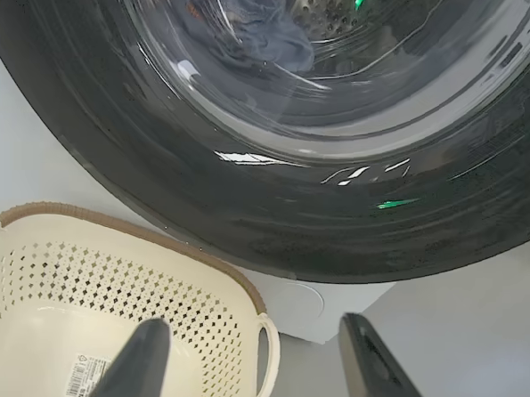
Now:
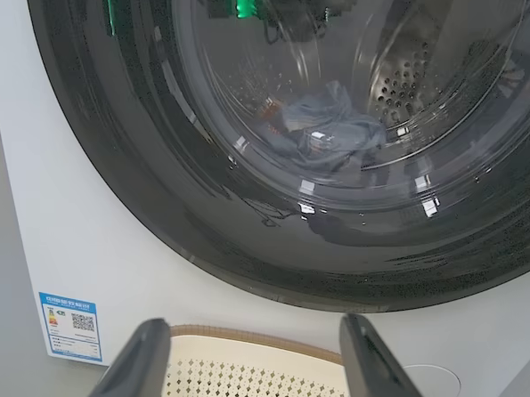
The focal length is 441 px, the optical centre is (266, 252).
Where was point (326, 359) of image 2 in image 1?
[209, 265]
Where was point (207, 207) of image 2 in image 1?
[113, 71]
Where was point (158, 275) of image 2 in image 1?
[37, 141]
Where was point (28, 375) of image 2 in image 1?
out of view
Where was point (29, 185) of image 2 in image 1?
out of view
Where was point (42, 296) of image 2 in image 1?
out of view
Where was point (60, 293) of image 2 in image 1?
out of view
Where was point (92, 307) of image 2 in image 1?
out of view
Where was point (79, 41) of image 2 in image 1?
out of view
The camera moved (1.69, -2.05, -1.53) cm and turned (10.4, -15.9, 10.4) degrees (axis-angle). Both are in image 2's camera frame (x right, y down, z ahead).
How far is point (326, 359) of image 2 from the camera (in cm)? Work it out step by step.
Same point in image 1: (209, 265)
Lens distortion: small
Corrected for the turn = (209, 265) rotated by (-10.4, 15.9, -10.4) degrees = (343, 346)
Disparity in x = 343 − 326 = 17 px
Pixels from centre = 343 − 266 = 77 px
Depth = (focal length × move right − pixels from centre × move ahead) / disparity = (441 × 1.69 − 77 × (-1.53)) / 17 = (745.29 − (-117.81)) / 17 = 863.1 / 17 = 50.8 cm
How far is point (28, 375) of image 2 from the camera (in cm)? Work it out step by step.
Same point in image 1: out of view, so can't triangulate
Estimated depth ≈ 56.6 cm
